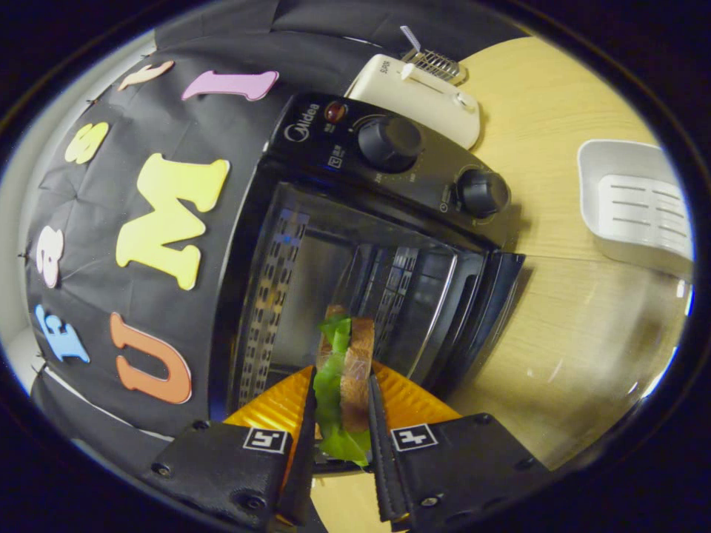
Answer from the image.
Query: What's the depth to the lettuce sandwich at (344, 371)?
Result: I'd estimate 11.5 centimetres.
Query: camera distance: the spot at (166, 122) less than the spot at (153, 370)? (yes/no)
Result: yes
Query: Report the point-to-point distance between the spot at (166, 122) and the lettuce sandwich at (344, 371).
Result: Roughly 76.6 centimetres.
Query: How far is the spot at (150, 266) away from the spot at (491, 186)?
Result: Close to 66.5 centimetres.
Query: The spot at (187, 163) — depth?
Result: Looks like 41.3 centimetres.
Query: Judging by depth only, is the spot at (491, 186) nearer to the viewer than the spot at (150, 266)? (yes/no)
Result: yes
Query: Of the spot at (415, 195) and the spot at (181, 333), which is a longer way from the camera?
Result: The spot at (181, 333) lies farther out.
